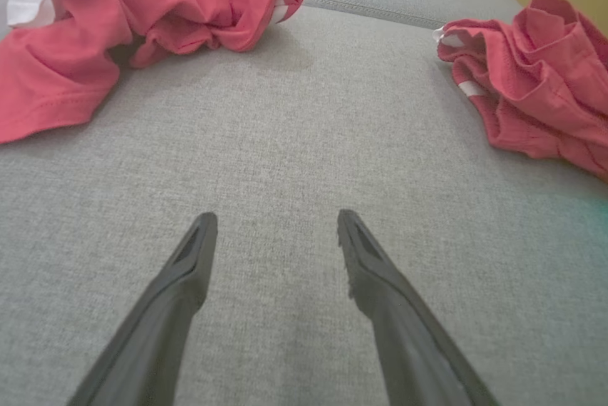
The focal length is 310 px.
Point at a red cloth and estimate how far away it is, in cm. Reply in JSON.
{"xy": [542, 62], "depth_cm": 16.3}
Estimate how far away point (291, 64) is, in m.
0.237
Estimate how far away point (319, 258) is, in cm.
14.1
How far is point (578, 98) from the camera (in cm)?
16.6
